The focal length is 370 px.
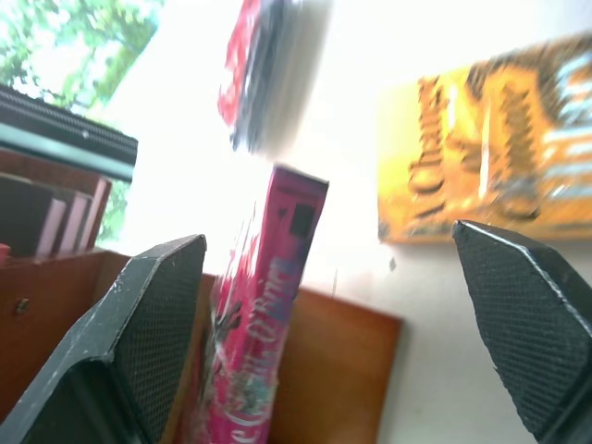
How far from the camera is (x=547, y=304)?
66mm

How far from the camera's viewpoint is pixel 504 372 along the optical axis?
80 mm

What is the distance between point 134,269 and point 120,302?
1.0 cm

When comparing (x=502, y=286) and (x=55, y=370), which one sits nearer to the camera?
(x=55, y=370)

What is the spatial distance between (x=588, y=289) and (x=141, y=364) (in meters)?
0.081

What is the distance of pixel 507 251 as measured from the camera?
7.9 centimetres

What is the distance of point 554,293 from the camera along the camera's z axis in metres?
0.064

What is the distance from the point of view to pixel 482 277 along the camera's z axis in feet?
0.293

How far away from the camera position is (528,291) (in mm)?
71

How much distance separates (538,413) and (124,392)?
0.246 ft

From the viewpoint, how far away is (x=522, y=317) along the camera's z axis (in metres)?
0.073

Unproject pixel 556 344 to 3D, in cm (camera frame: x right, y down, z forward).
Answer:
(4.6, 2.2, 6.4)

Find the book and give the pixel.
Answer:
(268, 325)

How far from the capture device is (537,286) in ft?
0.224

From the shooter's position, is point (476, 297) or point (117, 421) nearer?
point (117, 421)

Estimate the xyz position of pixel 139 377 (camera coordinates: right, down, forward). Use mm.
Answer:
(-27, 27, 63)
